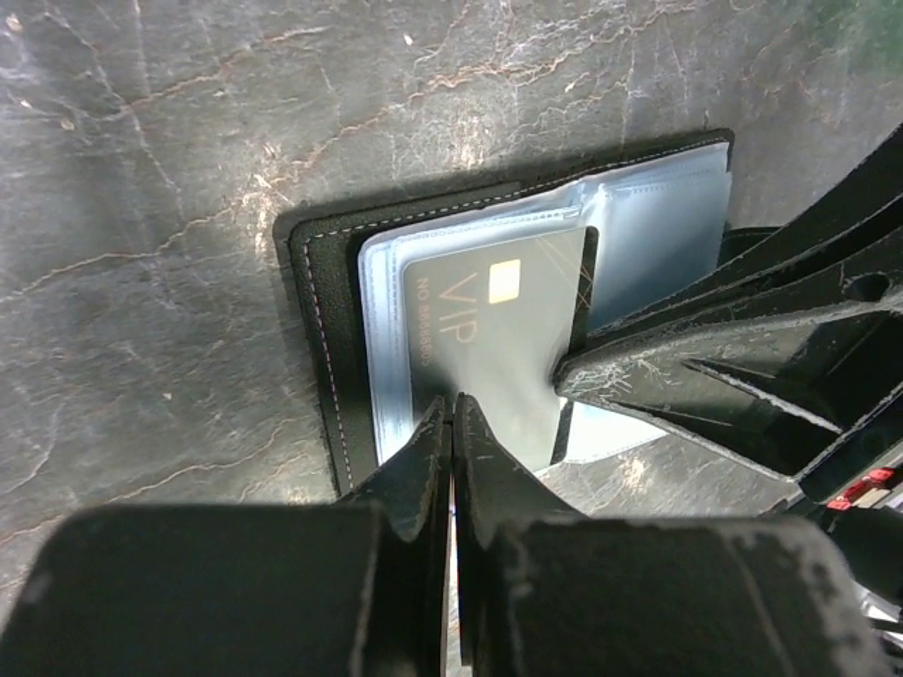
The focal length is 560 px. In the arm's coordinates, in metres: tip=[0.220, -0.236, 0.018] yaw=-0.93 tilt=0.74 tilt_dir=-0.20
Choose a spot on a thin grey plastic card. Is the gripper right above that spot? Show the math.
Thin grey plastic card: pixel (494, 325)
Where the gripper would land: (428, 395)
Error right in the picture ≈ 0.014 m
Error up in the picture ≈ 0.022 m
Picture right, in the arm's axes = (cos(yaw), sin(yaw)) = (cos(-0.93), sin(-0.93)) = (0.598, -0.802)
Picture up, in the arm's axes = (-sin(yaw), cos(yaw)) = (0.802, 0.598)
Move = error right × picture right + error up × picture up = 0.014 × (0.598, -0.802) + 0.022 × (0.802, 0.598) = (0.026, 0.002) m
Target = tip + move = (0.220, -0.236) + (0.026, 0.002) = (0.246, -0.234) m
Distance to move = √(0.026² + 0.002²) = 0.026 m
Lined up (within 0.02 m)? 0.026 ≥ 0.02, so no
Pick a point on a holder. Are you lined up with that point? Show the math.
Holder: pixel (318, 309)
Where the gripper would land: (428, 395)
Error right in the picture ≈ -0.032 m
Error up in the picture ≈ 0.034 m
Picture right, in the arm's axes = (cos(yaw), sin(yaw)) = (cos(-0.93), sin(-0.93)) = (0.598, -0.802)
Picture up, in the arm's axes = (-sin(yaw), cos(yaw)) = (0.802, 0.598)
Move = error right × picture right + error up × picture up = -0.032 × (0.598, -0.802) + 0.034 × (0.802, 0.598) = (0.008, 0.046) m
Target = tip + move = (0.220, -0.236) + (0.008, 0.046) = (0.228, -0.190) m
Distance to move = √(0.008² + 0.046²) = 0.047 m
Lined up (within 0.02 m)? 0.047 ≥ 0.02, so no
